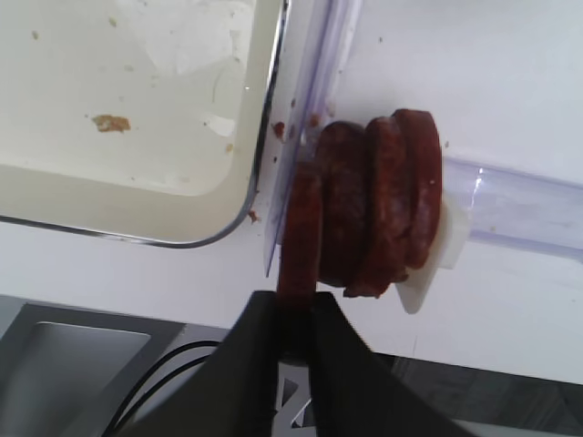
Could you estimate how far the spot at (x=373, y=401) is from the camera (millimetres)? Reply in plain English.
From where the picture was taken, the spot at (x=373, y=401) is about 70 millimetres away.
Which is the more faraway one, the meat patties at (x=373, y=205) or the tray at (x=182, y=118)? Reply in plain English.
Looking at the meat patties at (x=373, y=205) and the tray at (x=182, y=118), the one further back is the tray.
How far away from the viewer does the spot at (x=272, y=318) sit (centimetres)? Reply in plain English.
The spot at (x=272, y=318) lies at roughly 10.2 centimetres from the camera.
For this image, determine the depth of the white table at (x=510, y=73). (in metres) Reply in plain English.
From the viewpoint of this photo, the white table at (x=510, y=73) is 0.169 metres away.
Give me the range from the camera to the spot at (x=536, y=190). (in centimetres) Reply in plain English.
Along the camera's viewing axis, the spot at (x=536, y=190) is 19.2 centimetres out.
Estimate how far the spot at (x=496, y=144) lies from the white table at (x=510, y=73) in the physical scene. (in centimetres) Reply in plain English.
The real-world distance between the white table at (x=510, y=73) and the spot at (x=496, y=144) is approximately 2.8 centimetres.
